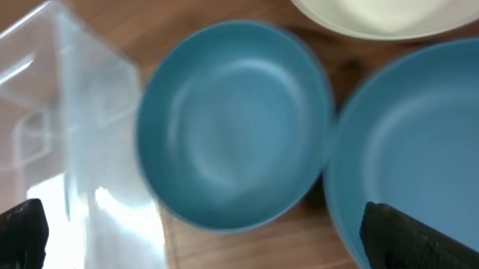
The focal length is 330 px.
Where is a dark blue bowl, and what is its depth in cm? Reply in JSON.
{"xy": [237, 111], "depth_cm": 35.8}
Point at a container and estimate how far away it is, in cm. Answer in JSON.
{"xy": [22, 120], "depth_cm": 50.7}
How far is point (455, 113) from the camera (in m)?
0.270
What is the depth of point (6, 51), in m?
0.382
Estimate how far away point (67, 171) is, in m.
0.440
